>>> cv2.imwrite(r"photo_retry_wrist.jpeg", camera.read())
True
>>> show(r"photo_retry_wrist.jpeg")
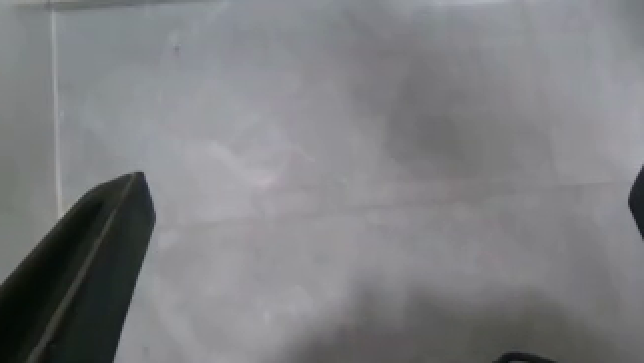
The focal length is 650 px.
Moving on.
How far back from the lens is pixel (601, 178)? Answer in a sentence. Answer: It's about 29.0 in away.
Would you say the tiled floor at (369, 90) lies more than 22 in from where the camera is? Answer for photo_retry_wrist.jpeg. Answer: Yes
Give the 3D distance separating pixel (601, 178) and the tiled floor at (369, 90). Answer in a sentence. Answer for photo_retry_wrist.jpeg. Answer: It's about 11.2 in.
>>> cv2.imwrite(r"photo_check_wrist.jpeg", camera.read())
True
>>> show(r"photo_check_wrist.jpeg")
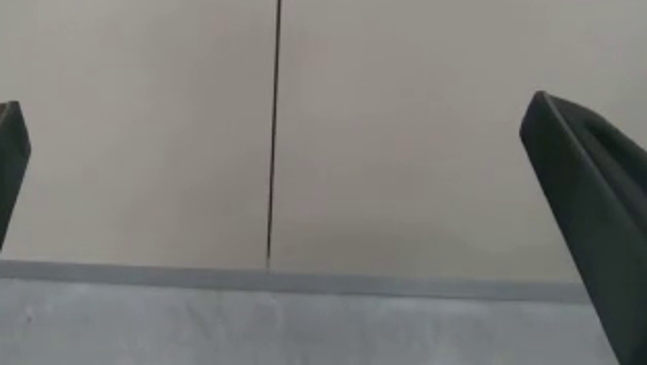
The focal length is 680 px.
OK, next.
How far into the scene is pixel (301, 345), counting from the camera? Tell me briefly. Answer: 32.3 in.
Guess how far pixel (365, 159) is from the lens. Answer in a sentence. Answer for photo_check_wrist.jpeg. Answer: It's about 25.2 in away.
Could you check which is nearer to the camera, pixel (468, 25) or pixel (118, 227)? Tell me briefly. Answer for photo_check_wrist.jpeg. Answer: Pixel (468, 25), by the look of it.
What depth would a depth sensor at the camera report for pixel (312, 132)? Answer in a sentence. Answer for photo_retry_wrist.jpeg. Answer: Pixel (312, 132) sits about 29.3 in away.
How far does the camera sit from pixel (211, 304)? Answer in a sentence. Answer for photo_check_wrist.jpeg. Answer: Its depth is about 33.3 in.
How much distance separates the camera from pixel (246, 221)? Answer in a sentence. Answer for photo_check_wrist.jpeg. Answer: Pixel (246, 221) sits about 27.5 in away.
